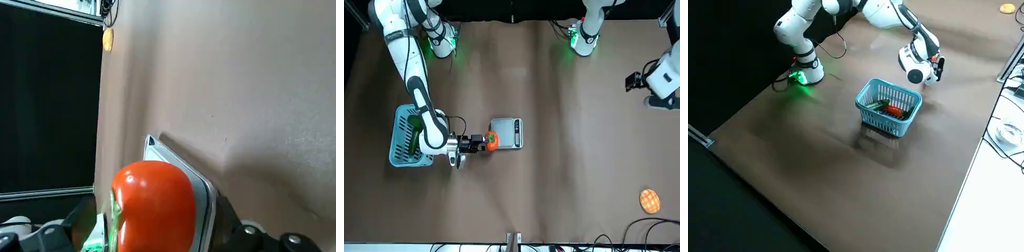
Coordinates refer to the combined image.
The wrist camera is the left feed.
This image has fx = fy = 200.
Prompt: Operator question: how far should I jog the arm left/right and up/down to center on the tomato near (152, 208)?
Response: 0.3 cm left; 0.0 cm down

